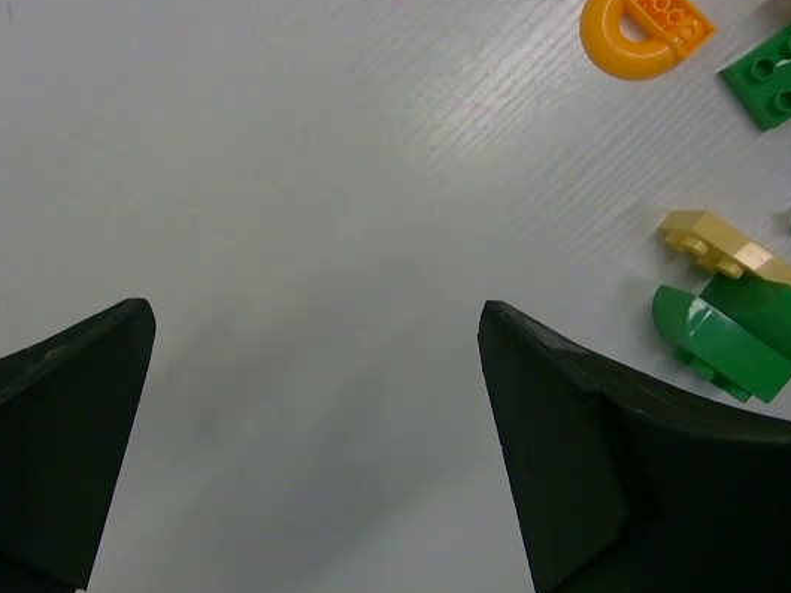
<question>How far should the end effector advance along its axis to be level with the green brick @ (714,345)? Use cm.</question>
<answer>3.0 cm.</answer>
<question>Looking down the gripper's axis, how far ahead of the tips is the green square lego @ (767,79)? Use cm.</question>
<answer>12.0 cm.</answer>
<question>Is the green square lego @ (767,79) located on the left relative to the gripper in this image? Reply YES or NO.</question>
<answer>NO.</answer>
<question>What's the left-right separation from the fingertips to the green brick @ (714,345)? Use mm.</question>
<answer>153 mm to the right.</answer>
